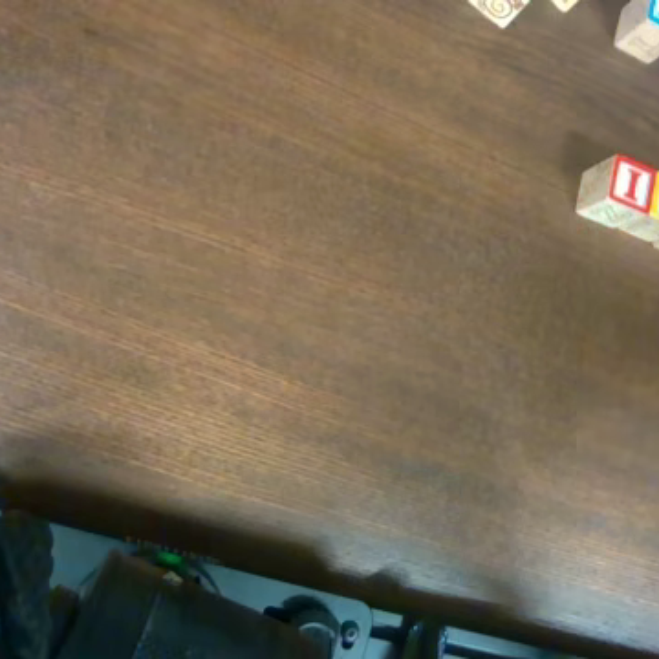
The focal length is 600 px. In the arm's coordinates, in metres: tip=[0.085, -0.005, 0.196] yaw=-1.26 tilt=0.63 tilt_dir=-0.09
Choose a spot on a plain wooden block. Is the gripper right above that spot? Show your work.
Plain wooden block: at (612, 204)
Spot straight below the gripper: (223, 444)
Error right in the picture ≈ 0.218 m
Error up in the picture ≈ 0.138 m
Picture right, in the arm's axes = (cos(yaw), sin(yaw)) = (cos(-1.26), sin(-1.26)) = (0.306, -0.952)
Picture up, in the arm's axes = (-sin(yaw), cos(yaw)) = (0.952, 0.306)
Move = error right × picture right + error up × picture up = 0.218 × (0.306, -0.952) + 0.138 × (0.952, 0.306) = (0.198, -0.165) m
Goal = tip + move = (0.085, -0.005) + (0.198, -0.165) = (0.283, -0.170) m
Distance to move = √(0.198² + (-0.165)²) = 0.258 m
Lined up (within 0.02 m)? 0.258 ≥ 0.02, so no
